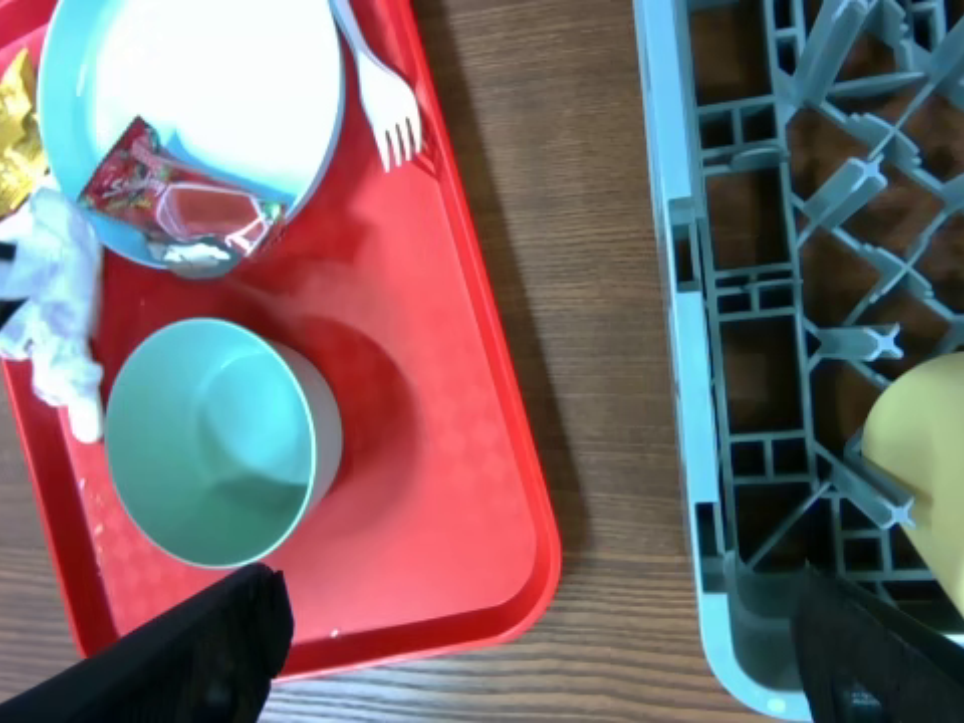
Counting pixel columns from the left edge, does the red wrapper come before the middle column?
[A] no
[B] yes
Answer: B
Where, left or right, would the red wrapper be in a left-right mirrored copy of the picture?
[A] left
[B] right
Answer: B
